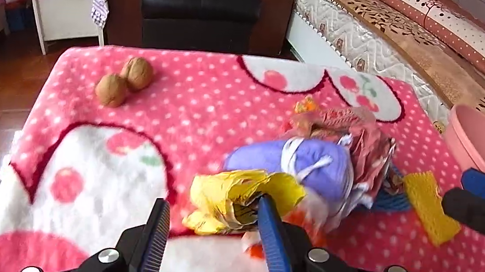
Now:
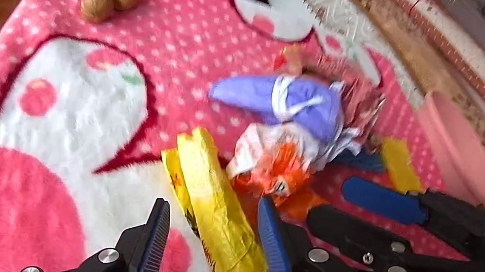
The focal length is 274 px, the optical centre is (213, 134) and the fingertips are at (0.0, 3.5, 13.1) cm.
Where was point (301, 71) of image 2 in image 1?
[311, 130]
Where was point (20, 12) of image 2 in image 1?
[41, 102]
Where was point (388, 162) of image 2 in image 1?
[414, 199]
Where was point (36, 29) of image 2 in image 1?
[57, 119]
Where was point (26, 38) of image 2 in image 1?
[50, 127]
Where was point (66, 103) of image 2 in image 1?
[92, 189]
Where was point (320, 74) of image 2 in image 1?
[330, 128]
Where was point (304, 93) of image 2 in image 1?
[311, 156]
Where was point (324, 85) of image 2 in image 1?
[333, 140]
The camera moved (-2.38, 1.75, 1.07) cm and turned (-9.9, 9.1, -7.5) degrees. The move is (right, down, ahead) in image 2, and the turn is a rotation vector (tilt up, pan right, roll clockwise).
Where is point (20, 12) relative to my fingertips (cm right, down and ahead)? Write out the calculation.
In image 1: (41, 102)
Lens distortion: too large to triangulate
Estimated depth ≈ 19.1 cm
Right of the camera ≈ -18.2 cm
Down from the camera ≈ -11.5 cm
Offset = (right, down, depth) - fingertips = (-18.2, -11.5, 19.1) - (0.0, 3.5, 13.1) = (-18.2, -15.0, 6.0) cm
Is that point where the fingertips would close? no
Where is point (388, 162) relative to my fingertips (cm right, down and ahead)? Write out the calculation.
In image 1: (414, 199)
Lens distortion: too large to triangulate
Estimated depth ≈ 22.5 cm
Right of the camera ≈ 17.0 cm
Down from the camera ≈ 2.8 cm
Offset = (right, down, depth) - fingertips = (17.0, 2.8, 22.5) - (0.0, 3.5, 13.1) = (17.0, -0.7, 9.4) cm
Is that point where the fingertips would close? no
